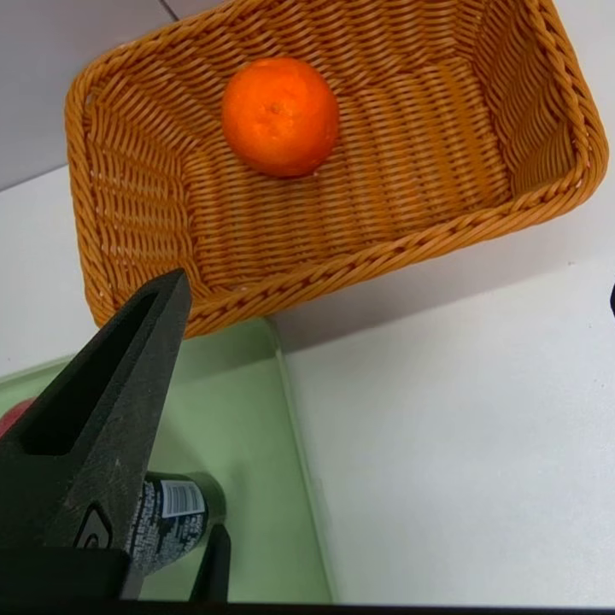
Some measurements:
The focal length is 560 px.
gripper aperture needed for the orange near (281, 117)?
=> Around 2.8 in across.
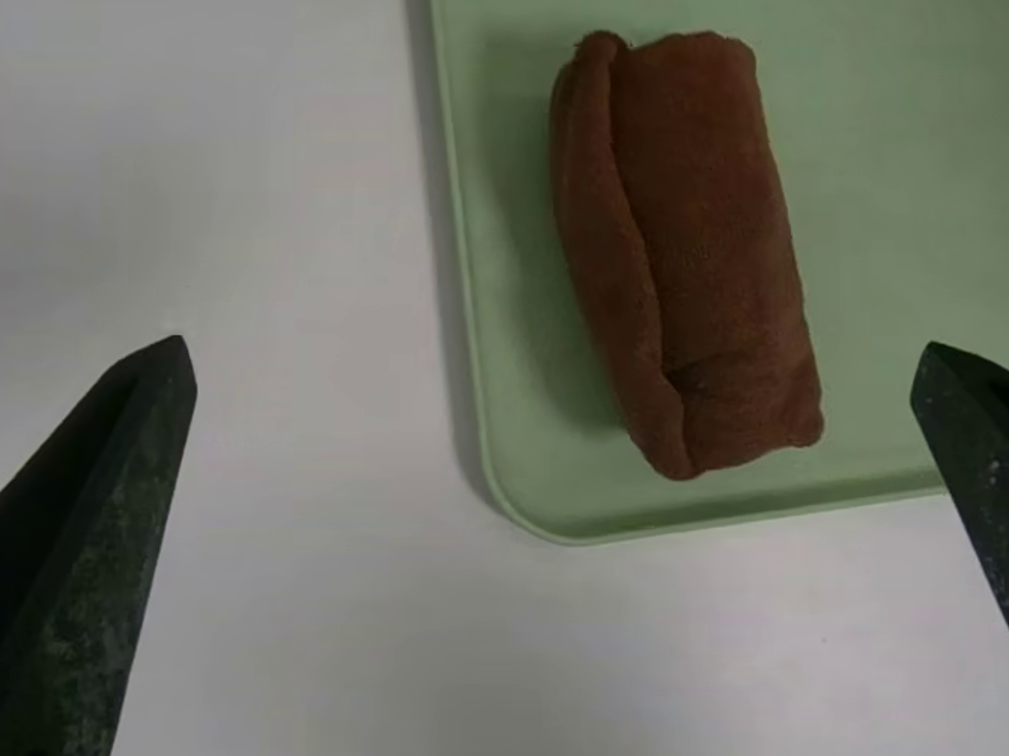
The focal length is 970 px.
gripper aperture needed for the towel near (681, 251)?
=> Around 2.6 in across.
